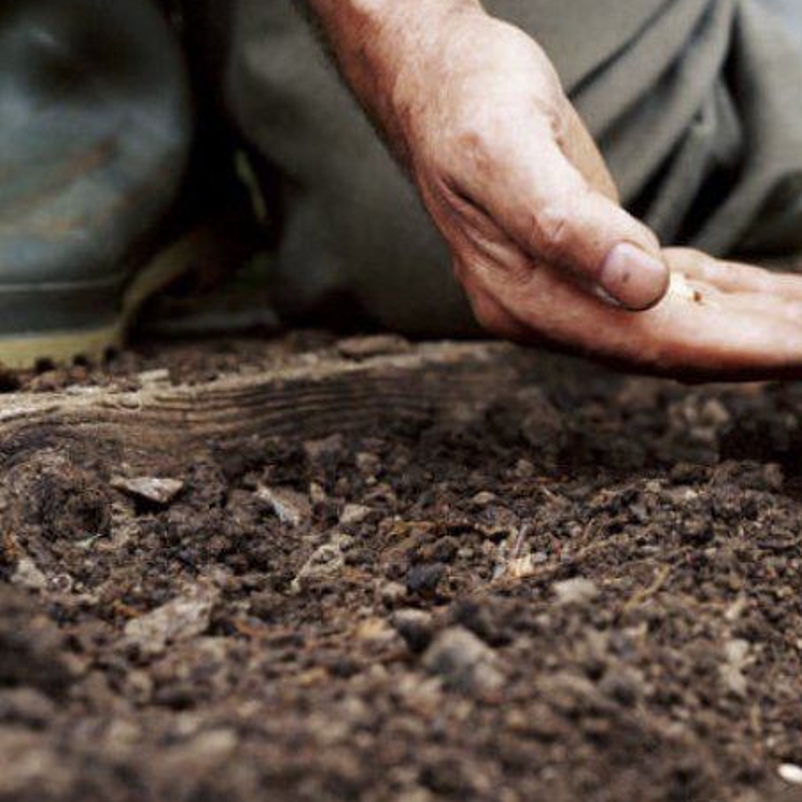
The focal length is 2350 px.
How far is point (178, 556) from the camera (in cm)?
81.7
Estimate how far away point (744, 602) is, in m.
0.76
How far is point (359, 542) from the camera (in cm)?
83.8
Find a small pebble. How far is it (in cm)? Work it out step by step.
Position in the image: (463, 664)
Edges: (432, 643), (501, 689)
Size in the image = √((501 - 432)² + (689 - 643)²) = 83 px
Real size ≈ 2.5 cm
Depth = focal length × real size / size in the image = 2350 × 2.5 / 83 = 70.8 cm
